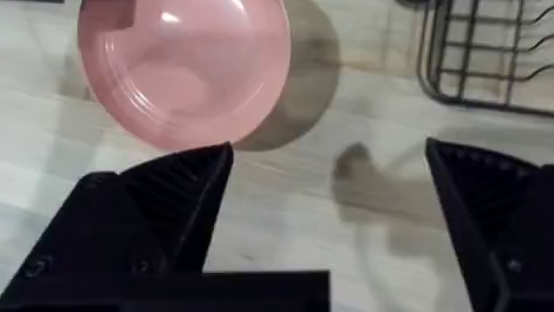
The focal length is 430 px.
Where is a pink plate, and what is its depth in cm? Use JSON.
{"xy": [184, 44], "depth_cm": 36.5}
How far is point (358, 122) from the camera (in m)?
0.439
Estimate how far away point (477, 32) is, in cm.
42.6
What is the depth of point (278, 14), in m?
0.338
